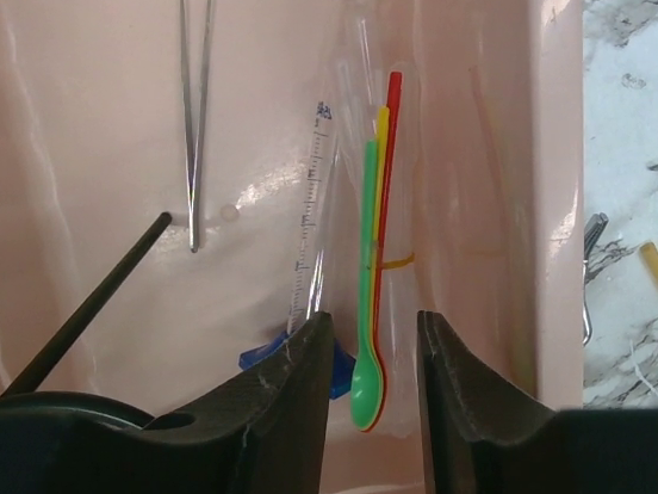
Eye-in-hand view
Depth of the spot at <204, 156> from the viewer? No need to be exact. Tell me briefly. About 24 cm from the camera.
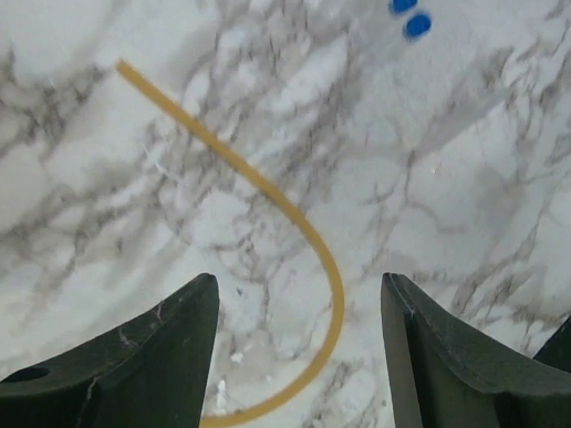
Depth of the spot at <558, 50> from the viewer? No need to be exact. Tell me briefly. About 39 cm from the camera.
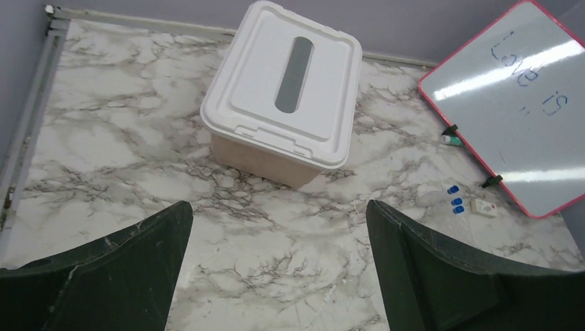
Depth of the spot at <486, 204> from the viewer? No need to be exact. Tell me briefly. About 65 cm from the camera.
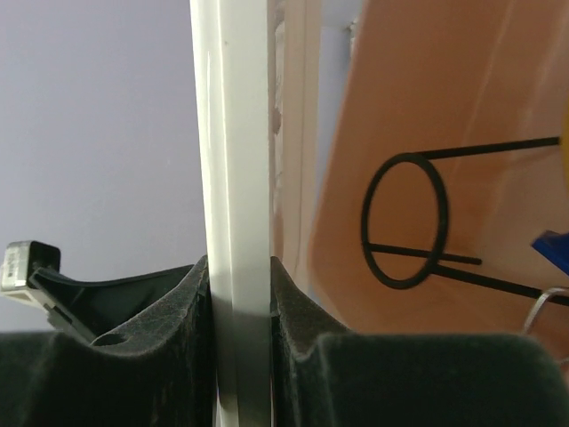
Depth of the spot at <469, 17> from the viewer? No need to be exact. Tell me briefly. About 28 cm from the camera.
